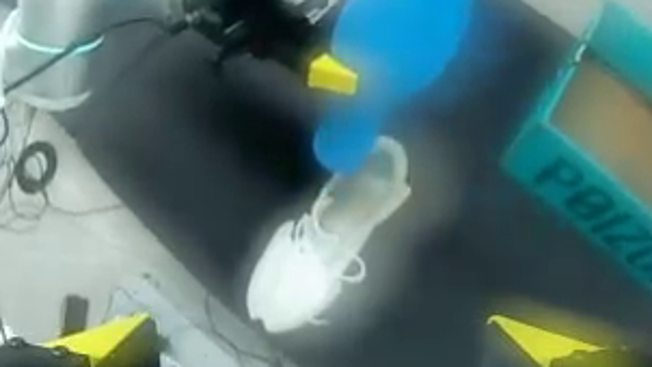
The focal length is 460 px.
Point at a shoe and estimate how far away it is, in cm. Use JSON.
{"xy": [309, 260], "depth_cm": 51.9}
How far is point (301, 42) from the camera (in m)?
0.390
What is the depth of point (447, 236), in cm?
61.8
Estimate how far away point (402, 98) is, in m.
0.361
